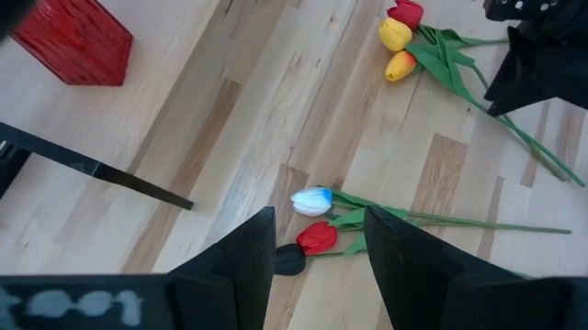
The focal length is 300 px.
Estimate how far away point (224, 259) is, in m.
0.066
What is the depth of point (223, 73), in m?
0.420
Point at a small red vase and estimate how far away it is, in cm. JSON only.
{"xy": [70, 32], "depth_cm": 20.9}
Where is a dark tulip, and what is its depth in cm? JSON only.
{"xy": [290, 258], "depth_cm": 32.7}
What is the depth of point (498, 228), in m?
0.360
